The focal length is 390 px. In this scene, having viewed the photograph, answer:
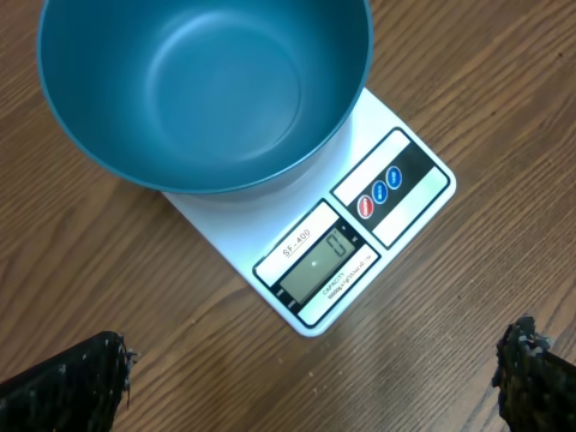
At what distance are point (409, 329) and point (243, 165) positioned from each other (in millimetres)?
157

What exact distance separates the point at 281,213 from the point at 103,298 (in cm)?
13.8

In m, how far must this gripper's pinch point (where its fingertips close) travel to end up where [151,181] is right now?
0.13

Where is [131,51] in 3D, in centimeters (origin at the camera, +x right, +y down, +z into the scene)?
(-9.8, -10.4, 25.2)

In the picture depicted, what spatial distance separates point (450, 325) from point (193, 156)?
206mm

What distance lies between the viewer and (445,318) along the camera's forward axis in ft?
0.86

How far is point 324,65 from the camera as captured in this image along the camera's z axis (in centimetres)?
24.6

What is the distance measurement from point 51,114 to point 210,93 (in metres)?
0.14

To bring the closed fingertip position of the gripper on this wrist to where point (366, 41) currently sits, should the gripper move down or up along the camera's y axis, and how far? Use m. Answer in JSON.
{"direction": "up", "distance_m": 0.121}

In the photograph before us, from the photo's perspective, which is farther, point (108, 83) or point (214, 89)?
point (214, 89)

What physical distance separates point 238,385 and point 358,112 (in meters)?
0.20

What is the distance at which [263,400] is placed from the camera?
25.9 cm

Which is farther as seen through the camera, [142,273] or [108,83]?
[142,273]

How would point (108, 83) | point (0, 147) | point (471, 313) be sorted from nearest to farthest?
point (108, 83) < point (471, 313) < point (0, 147)

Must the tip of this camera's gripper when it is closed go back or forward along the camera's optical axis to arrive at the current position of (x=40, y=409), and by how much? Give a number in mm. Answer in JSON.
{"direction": "back", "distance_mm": 23}

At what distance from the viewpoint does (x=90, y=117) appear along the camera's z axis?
0.21 metres

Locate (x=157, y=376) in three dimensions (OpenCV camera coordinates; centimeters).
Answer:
(-8.7, 10.7, 26.6)

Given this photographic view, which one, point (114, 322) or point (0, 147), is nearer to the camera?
point (114, 322)

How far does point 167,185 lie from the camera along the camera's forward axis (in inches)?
7.75

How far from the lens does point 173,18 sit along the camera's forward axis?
26.1cm

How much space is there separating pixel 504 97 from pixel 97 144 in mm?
281

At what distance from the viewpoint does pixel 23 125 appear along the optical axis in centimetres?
30.7

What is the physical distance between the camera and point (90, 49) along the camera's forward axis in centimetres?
22.8

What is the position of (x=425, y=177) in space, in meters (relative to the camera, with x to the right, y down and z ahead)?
(0.095, -0.027, 0.263)

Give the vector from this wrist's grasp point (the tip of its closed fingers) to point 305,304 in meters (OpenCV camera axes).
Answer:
(0.005, 0.023, 0.158)

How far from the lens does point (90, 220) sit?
11.39 inches

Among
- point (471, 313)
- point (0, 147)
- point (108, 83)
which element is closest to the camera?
point (108, 83)
